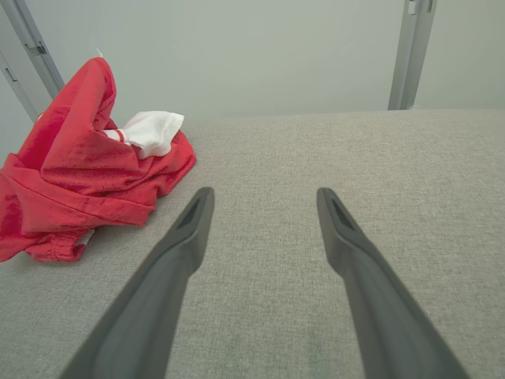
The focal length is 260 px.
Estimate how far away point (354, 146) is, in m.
0.30
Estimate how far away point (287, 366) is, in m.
0.14
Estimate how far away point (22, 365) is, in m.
0.16
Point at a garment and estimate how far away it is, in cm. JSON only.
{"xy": [73, 173], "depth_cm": 20.2}
